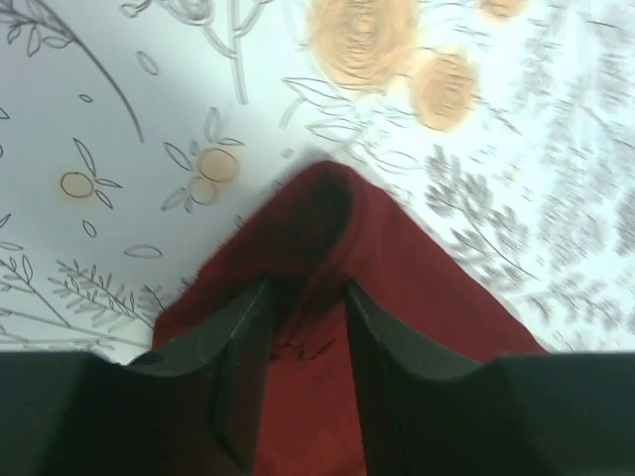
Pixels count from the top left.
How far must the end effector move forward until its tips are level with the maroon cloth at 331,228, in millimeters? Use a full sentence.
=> Depth-wise, along the approach, the maroon cloth at 331,228 lies in front of the fingers by 15mm.
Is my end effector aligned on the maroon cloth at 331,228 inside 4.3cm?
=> yes
